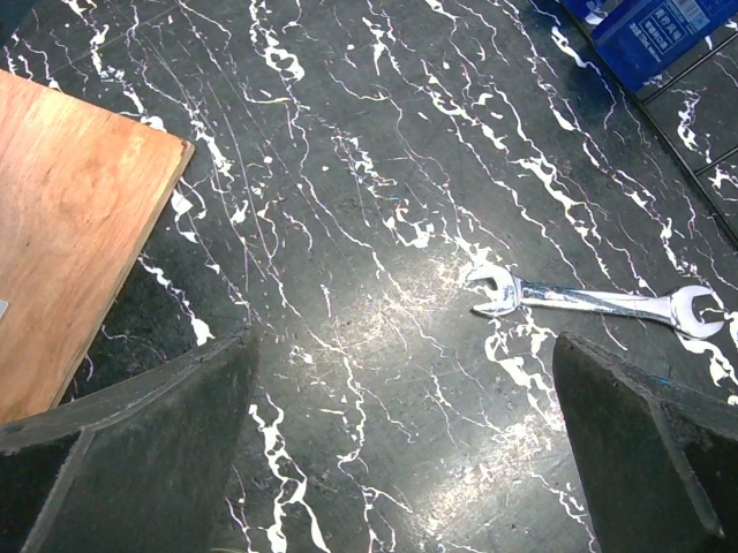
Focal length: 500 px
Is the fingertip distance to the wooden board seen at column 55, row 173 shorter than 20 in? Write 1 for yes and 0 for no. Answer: 1
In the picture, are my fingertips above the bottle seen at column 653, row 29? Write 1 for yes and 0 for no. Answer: 0.
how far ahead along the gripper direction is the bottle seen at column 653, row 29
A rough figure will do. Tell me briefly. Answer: Approximately 14 in.
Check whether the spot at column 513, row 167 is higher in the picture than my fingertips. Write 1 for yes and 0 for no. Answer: 1.
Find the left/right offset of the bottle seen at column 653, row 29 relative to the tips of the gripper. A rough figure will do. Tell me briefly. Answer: About 8 in right.
